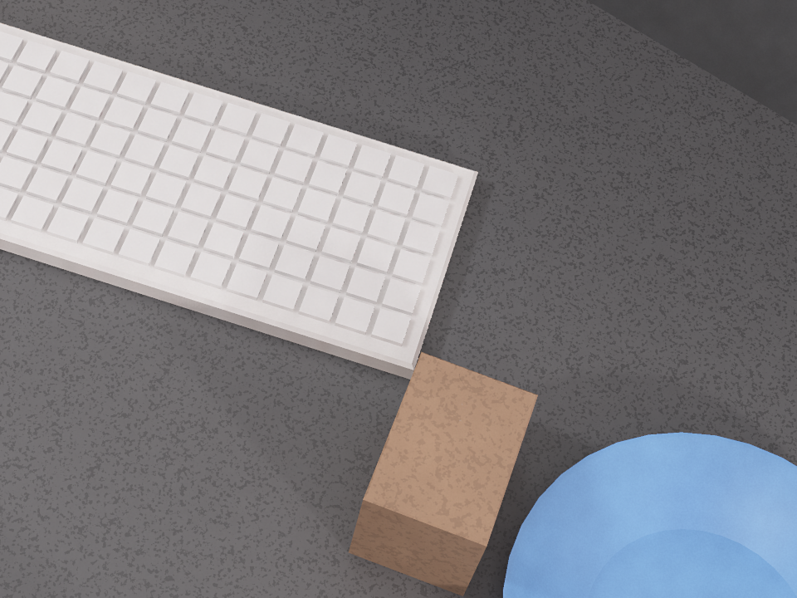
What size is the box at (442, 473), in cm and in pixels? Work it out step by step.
True span ≈ 10.0 cm
Opposite edges: (405, 574), (480, 374)
Apparent span = sqrt((480 - 405)^2 + (574 - 374)^2) = 214 px
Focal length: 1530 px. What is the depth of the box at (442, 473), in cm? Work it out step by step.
Distance from the camera = focal length * true span / apparent span = 1530 * 10.0 / 214 = 71.5 cm
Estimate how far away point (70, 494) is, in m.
0.71
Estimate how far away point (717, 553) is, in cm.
73.6
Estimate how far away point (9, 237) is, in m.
0.77
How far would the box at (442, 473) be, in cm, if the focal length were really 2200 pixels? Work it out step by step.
Distance from the camera = focal length * true span / apparent span = 2200 * 10.0 / 214 = 102.8 cm
